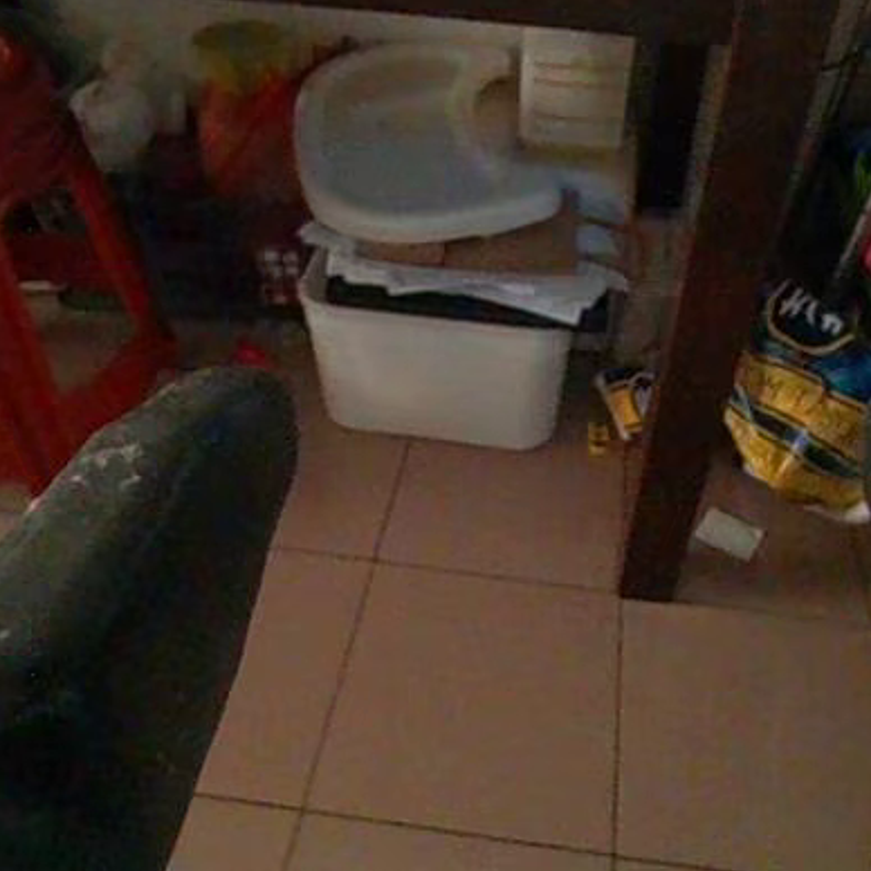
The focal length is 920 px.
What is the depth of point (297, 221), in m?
1.168
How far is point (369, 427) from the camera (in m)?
1.101
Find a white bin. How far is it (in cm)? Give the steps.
Pixel: (459, 380)
Endpoints: (311, 332), (557, 410)
Span in pixels = sqrt((557 - 311)**2 + (410 - 332)**2) = 258 px
Actual span ~ 29.3 cm
Distance from the camera = focal length * actual span / span in pixels = 920 * 29.3 / 258 = 104.5 cm
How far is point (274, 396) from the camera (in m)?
0.094
